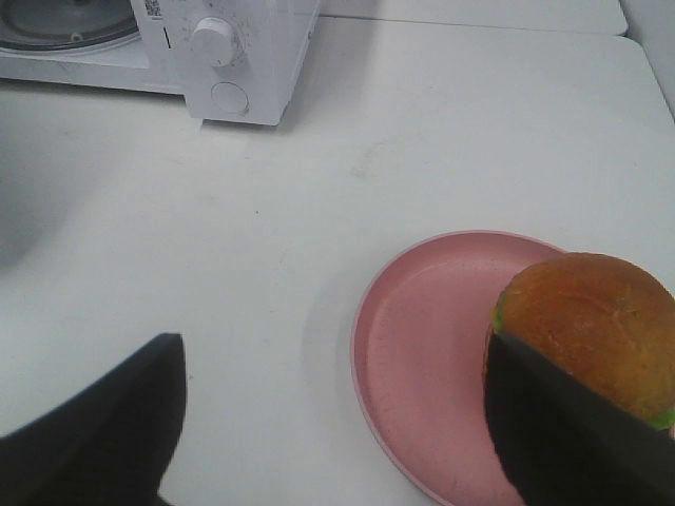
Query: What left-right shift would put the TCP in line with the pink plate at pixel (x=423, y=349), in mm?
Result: right: 66mm
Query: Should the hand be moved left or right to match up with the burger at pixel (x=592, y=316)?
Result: right
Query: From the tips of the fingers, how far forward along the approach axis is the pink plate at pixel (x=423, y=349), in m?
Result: 0.217m
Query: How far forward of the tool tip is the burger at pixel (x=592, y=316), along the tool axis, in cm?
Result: 13.0cm
